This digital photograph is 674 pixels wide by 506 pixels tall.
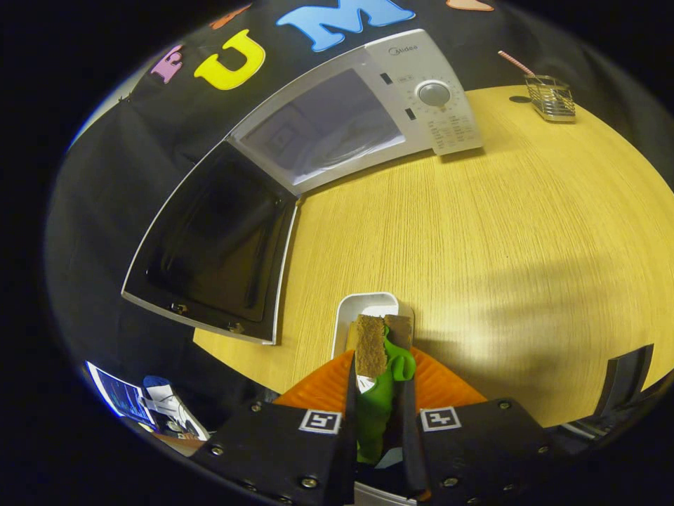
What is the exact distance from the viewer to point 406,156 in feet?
1.218

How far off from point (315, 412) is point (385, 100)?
1.198 ft

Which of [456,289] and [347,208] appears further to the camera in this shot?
[347,208]

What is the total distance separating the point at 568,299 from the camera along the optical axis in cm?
12.5

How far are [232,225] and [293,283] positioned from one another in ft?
0.492

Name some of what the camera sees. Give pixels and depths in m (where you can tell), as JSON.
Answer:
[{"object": "pink straw", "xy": [514, 62]}, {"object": "wooden table", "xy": [521, 232], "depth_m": 0.188}, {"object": "dark bracket", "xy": [627, 376]}, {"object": "wire basket", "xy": [550, 98]}, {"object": "white microwave", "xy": [417, 77]}, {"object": "small white dish", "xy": [374, 302], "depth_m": 0.237}]

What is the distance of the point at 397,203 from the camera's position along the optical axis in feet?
1.071

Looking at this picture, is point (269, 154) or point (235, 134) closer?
point (235, 134)

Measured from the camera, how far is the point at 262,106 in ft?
0.923

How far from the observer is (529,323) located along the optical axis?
144mm

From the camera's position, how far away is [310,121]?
1.107ft

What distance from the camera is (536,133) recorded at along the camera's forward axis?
8.60 inches

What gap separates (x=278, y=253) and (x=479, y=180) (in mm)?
348

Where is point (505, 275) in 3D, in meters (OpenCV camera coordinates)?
(0.165, 0.025, 0.182)

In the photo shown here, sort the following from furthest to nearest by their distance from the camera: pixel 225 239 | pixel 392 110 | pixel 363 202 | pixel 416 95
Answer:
1. pixel 363 202
2. pixel 225 239
3. pixel 392 110
4. pixel 416 95

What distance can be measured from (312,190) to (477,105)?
45.2cm

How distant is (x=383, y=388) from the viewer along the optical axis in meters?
0.089

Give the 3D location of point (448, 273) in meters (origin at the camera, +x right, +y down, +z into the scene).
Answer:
(0.119, 0.025, 0.225)
